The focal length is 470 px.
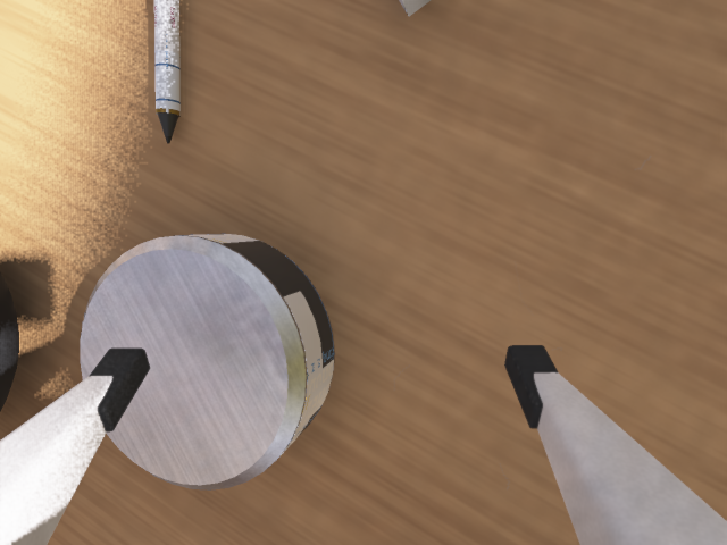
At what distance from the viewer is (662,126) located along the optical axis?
137 millimetres

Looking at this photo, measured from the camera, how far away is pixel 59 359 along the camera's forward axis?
20.7 cm

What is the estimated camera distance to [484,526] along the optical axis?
163mm

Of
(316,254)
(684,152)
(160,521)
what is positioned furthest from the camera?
(160,521)

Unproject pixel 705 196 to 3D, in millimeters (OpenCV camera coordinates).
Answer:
(99, -22, 136)

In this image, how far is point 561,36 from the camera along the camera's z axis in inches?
5.57

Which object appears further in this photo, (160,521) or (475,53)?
(160,521)

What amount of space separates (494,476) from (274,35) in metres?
0.17

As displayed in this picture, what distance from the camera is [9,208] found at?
0.21m

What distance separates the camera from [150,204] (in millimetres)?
186

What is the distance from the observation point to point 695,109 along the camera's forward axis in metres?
0.13

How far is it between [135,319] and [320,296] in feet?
0.20

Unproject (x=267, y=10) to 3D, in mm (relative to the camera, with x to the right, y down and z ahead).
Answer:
(-34, -93, 165)

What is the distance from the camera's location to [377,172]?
161 millimetres

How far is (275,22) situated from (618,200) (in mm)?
129

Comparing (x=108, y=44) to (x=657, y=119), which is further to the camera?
(x=108, y=44)

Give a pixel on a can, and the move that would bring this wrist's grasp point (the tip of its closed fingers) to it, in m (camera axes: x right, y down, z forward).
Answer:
(211, 354), offset (-0.037, 0.003, 0.019)
